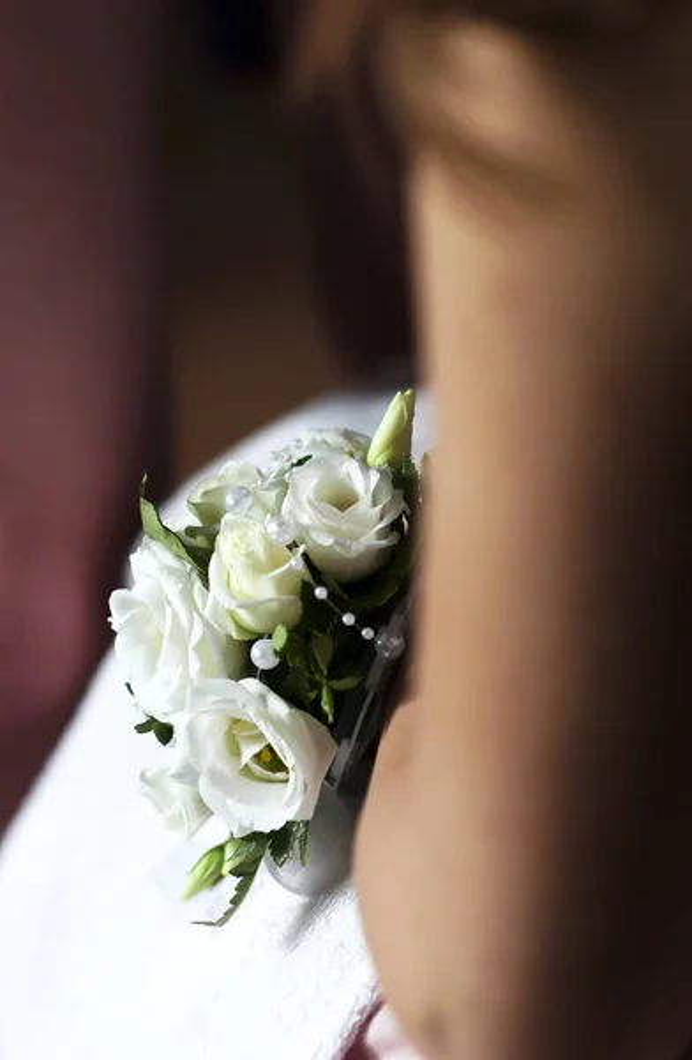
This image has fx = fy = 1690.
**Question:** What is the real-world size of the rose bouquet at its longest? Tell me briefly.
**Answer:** The object referred to as the rose bouquet is roughly 131 mm long.

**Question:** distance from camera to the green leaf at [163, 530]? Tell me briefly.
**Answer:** Along the camera's viewing axis, the green leaf at [163, 530] is 419 mm out.

